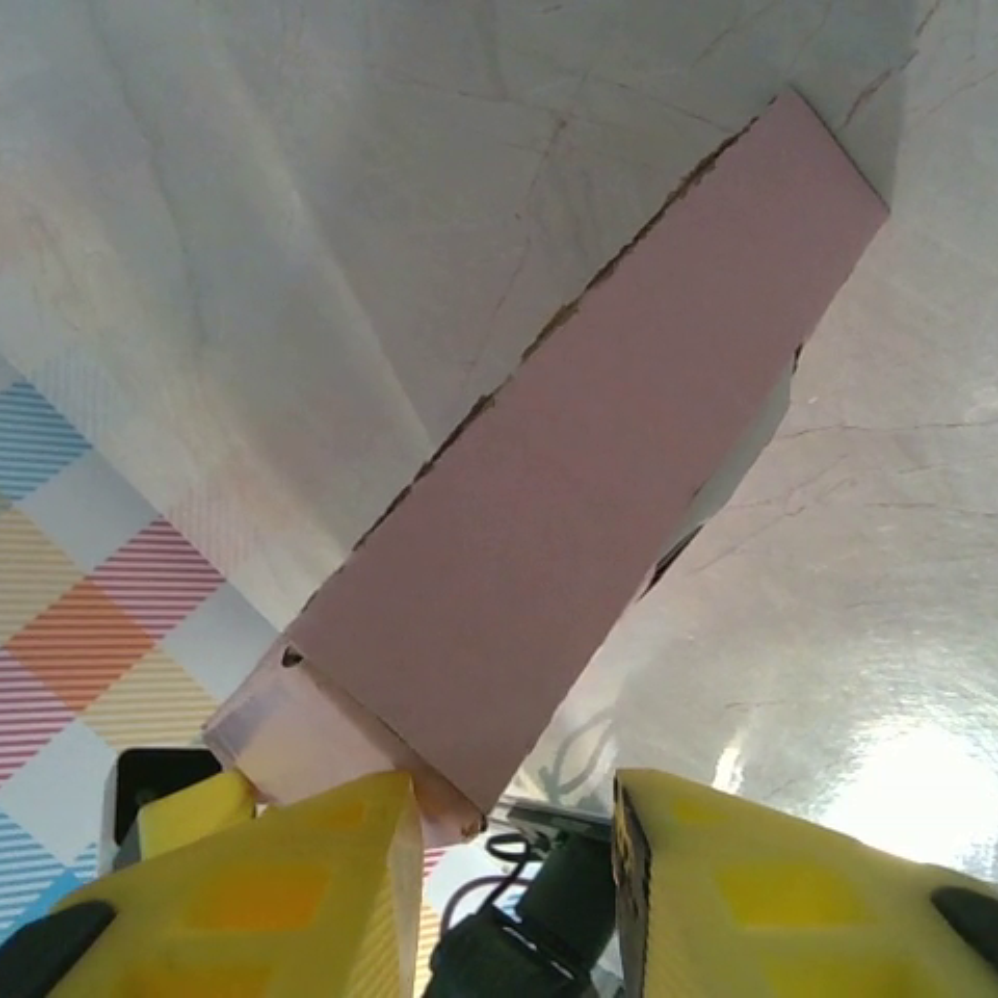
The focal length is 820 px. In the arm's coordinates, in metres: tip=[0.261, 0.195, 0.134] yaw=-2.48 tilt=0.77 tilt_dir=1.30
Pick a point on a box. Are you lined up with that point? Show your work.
Box: at (579, 502)
Spot straight below the gripper: (919, 279)
Gap right in the image ≈ -0.015 m
Gap up in the image ≈ 0.013 m (measured in the arm's xy plane; from this camera angle, the point appears below the landing spot)
Image right, in the arm's axes = (cos(yaw), sin(yaw)) = (cos(-2.48), sin(-2.48)) = (-0.789, -0.614)
Image up, in the arm's axes = (-sin(yaw), cos(yaw)) = (0.614, -0.789)
Move = gap right × image right + gap up × image up = -0.015 × (-0.789, -0.614) + 0.013 × (0.614, -0.789) = (0.020, -0.001) m
New position = tip + move = (0.261, 0.195) + (0.020, -0.001) = (0.281, 0.194) m
Length of the move = √(0.020² + (-0.001)²) = 0.02002 m
Lined up (within 0.02 m)? 0.02002 ≥ 0.02, so no
